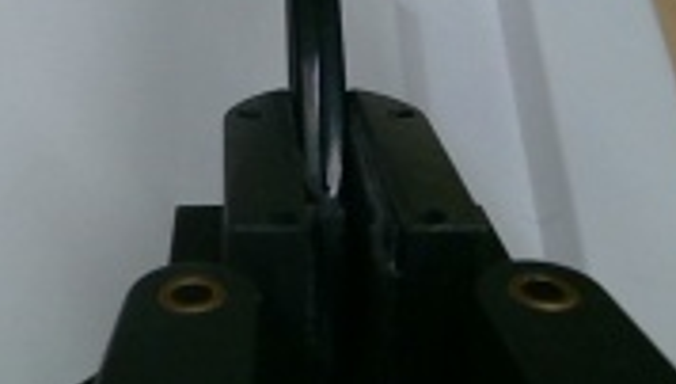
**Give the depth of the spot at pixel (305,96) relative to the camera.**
10.6 centimetres

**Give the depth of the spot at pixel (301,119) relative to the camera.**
10.6 centimetres

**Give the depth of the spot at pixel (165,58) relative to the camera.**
18.9 centimetres

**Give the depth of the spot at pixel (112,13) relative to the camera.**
18.6 centimetres

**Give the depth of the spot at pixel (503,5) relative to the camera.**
22.7 centimetres

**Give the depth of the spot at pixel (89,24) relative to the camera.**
18.4 centimetres

